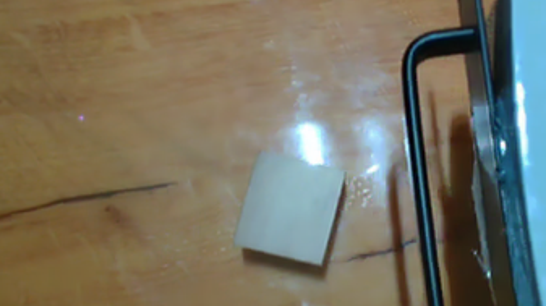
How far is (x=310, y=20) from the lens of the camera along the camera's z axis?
0.431 metres

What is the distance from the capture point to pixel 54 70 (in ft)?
1.443

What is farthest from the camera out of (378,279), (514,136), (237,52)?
(237,52)

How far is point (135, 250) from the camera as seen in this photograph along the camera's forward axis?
0.419 meters

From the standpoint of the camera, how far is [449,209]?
1.334 feet

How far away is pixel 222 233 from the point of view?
41.6 centimetres

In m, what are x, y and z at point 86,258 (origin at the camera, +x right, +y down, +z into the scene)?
(-0.104, 0.059, 0.421)

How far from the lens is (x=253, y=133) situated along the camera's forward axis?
0.423 m

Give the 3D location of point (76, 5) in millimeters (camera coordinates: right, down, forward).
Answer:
(-114, -86, 444)

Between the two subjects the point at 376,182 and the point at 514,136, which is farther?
the point at 376,182

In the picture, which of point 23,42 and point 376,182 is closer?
point 376,182

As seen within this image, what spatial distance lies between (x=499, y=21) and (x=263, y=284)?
217 mm

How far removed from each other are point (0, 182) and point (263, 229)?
16.5cm

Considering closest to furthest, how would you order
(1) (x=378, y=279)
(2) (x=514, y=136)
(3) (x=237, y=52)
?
(2) (x=514, y=136) → (1) (x=378, y=279) → (3) (x=237, y=52)

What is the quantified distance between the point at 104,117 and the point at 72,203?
5.2 cm

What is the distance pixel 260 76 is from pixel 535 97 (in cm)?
22.3

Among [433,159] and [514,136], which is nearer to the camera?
[514,136]

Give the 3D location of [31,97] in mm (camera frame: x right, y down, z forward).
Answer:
(-139, -32, 438)

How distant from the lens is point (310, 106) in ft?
1.388

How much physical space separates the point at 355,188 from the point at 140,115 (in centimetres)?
13.1

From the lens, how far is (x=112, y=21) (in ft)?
1.447

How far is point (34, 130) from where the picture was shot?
1.428ft

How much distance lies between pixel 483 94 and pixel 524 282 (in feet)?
0.217
